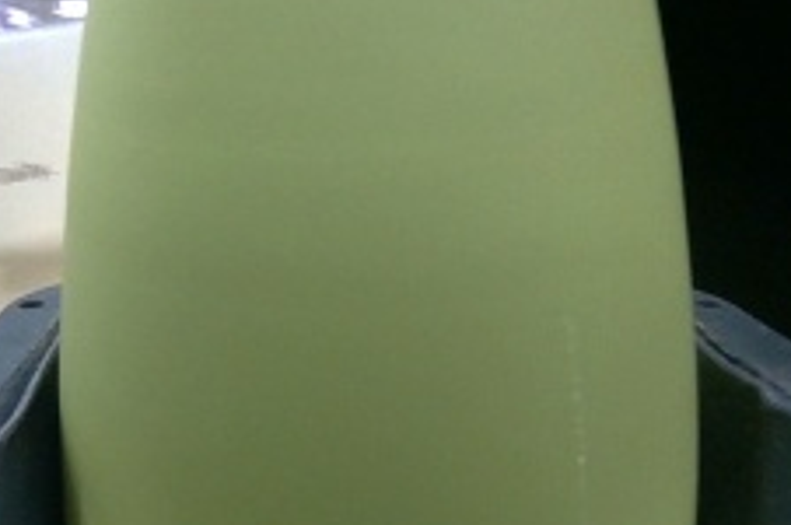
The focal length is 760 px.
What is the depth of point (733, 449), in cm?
7.8
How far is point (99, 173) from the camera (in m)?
0.063
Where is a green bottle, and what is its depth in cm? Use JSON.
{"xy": [376, 386], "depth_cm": 5.7}
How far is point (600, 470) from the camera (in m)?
0.062
